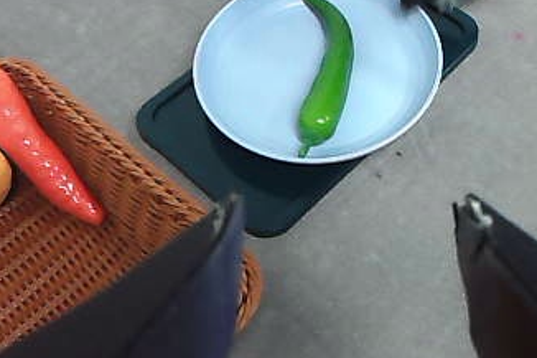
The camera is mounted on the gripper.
<question>Which way do you shift the gripper sideways to widen the gap between it and the dark green tray located at (279, 192)?
[a] left [b] right</question>
<answer>[b] right</answer>
<question>Measured from the dark green tray located at (279, 192), is the pepper located at (323, 106) up or down in the camera frame?
[a] down [b] up</question>
<answer>[b] up</answer>
<question>Would a 90 cm advance along the gripper axis move the fingertips beyond the level of the pepper located at (323, 106)?
[a] No [b] Yes</question>
<answer>[b] Yes</answer>
<question>From the gripper, is the pepper located at (323, 106) toward the left or right edge of the image?
[a] right [b] left</question>
<answer>[b] left</answer>
